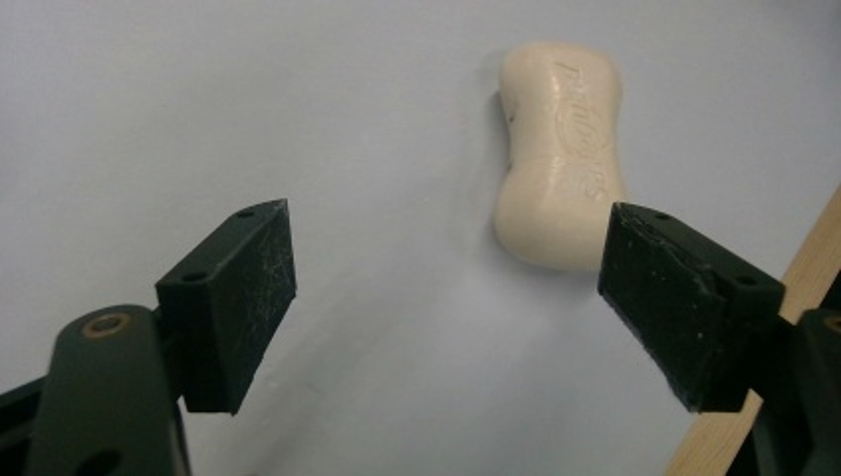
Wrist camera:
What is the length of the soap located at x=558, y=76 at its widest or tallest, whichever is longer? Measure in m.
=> 0.086 metres
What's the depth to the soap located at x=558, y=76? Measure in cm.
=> 15.9 centimetres
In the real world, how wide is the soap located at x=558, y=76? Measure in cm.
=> 3.7 centimetres
